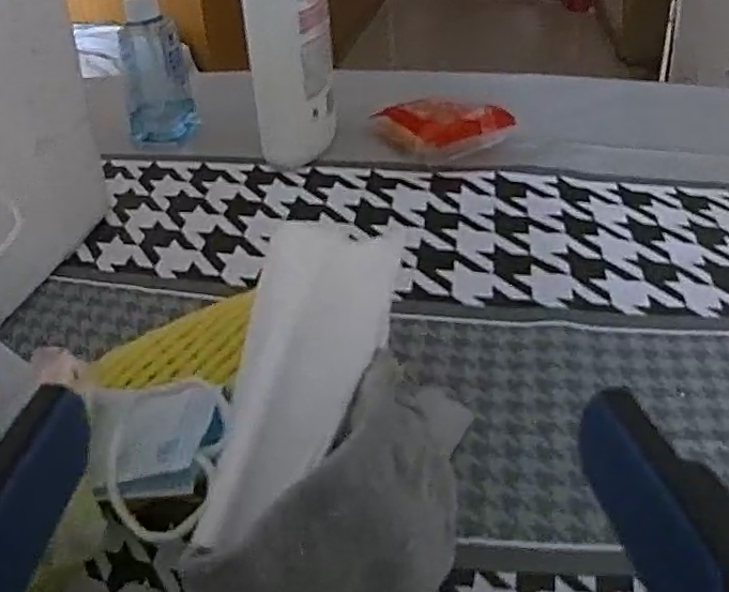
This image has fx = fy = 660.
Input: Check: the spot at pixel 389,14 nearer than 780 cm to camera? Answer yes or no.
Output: yes
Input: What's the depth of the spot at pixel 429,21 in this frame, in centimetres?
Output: I'd estimate 308.6 cm.
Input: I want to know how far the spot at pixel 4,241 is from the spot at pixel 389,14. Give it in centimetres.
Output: Straight line: 331.5 cm.
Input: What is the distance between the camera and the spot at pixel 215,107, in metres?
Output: Close to 0.468 m.
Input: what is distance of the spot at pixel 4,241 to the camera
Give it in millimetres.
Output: Roughly 273 mm from the viewpoint.
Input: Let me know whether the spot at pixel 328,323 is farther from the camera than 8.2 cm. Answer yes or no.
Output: yes
